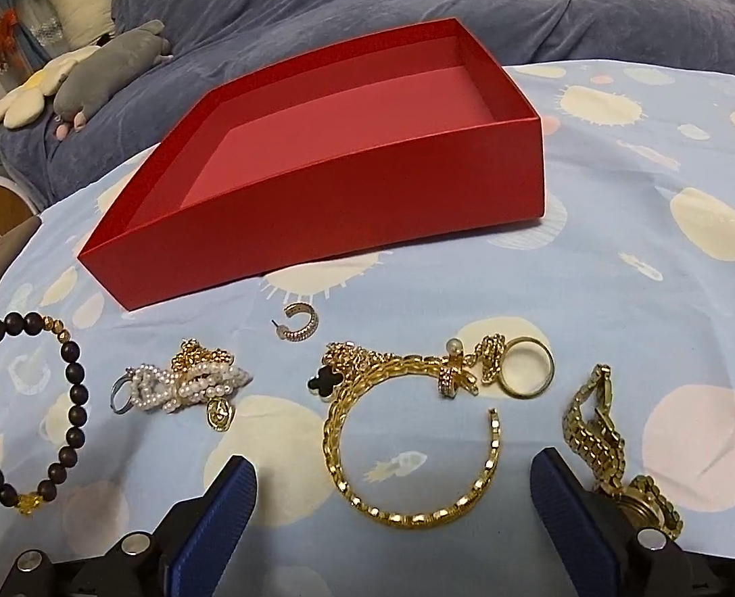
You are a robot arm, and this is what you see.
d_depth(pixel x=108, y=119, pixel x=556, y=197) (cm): 68.5
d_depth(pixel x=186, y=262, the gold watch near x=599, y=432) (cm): 9.1
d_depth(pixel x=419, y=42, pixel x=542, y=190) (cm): 15.6
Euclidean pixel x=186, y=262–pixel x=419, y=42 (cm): 27.4
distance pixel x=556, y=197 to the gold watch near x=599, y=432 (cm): 12.3
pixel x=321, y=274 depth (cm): 19.1
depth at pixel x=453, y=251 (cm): 18.0
